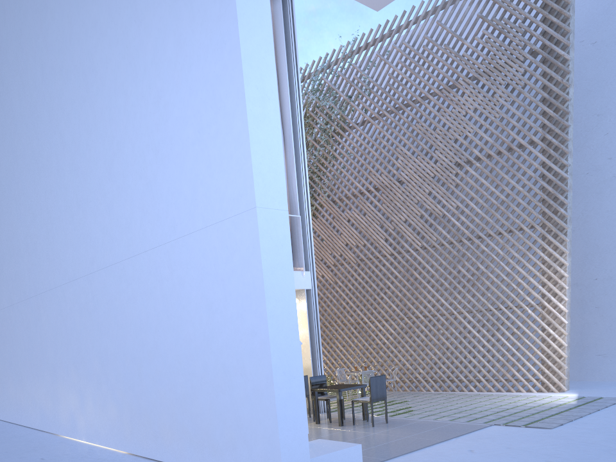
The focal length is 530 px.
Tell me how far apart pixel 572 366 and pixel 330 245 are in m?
3.40

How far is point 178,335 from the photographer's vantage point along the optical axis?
3226mm

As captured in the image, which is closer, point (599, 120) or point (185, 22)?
point (185, 22)

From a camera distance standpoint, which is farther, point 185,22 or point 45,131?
point 45,131

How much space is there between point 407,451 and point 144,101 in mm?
2550

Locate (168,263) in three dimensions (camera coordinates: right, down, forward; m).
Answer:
(-0.83, 0.19, 3.31)

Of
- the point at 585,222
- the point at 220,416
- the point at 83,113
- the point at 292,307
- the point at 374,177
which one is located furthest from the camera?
the point at 374,177

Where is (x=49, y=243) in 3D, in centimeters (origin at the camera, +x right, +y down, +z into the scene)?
(-223, 11, 489)

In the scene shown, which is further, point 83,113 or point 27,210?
point 27,210

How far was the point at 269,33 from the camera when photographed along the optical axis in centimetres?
292

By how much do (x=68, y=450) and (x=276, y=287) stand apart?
2906 mm

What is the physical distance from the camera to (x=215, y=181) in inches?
116

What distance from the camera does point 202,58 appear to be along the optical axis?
3026 millimetres

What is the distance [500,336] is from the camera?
574 cm

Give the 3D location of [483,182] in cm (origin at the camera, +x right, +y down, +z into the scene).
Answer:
(184, -46, 614)

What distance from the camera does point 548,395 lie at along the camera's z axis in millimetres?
5041

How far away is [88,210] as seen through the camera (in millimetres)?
4192

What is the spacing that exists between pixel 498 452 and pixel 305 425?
1.27 metres

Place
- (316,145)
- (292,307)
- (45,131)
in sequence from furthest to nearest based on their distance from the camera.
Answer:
1. (316,145)
2. (45,131)
3. (292,307)

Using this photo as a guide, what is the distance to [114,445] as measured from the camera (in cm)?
404

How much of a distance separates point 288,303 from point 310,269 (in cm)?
271

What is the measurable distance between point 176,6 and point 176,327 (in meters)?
1.57

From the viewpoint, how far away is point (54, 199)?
4704 mm
